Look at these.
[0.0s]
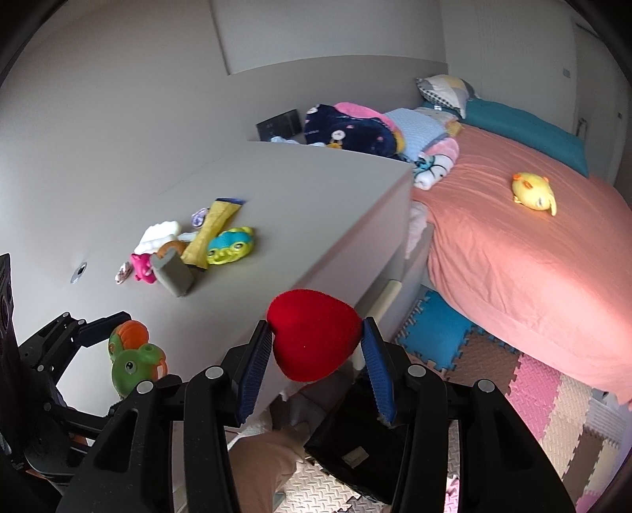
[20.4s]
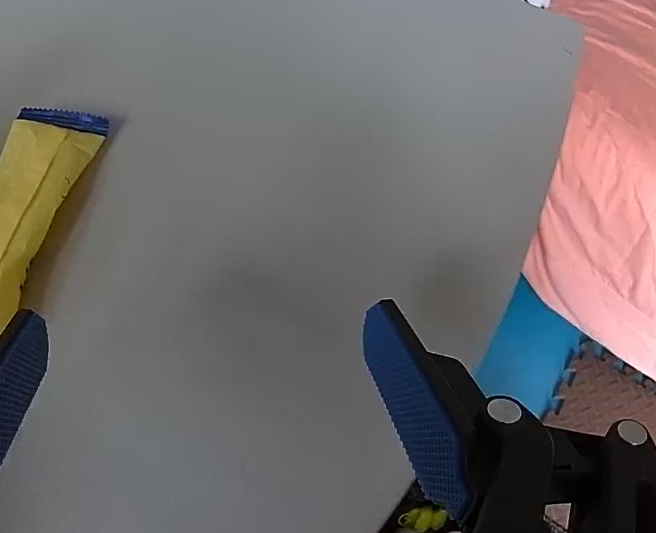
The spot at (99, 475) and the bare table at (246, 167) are 13 cm apart.
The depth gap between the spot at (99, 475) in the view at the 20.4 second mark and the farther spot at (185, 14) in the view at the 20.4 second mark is 12 cm.
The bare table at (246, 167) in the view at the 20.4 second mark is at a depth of 20 cm.
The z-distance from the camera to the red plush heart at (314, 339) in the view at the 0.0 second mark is 11 cm.
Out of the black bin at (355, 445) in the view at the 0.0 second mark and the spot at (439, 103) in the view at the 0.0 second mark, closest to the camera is the black bin at (355, 445) in the view at the 0.0 second mark.
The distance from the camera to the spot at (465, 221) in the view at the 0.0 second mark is 66 cm.
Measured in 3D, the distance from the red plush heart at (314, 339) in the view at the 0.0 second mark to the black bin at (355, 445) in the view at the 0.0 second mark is 79 cm.
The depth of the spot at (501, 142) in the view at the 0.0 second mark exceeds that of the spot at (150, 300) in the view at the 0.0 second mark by 80 cm.
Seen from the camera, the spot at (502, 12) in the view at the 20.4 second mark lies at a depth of 26 cm.
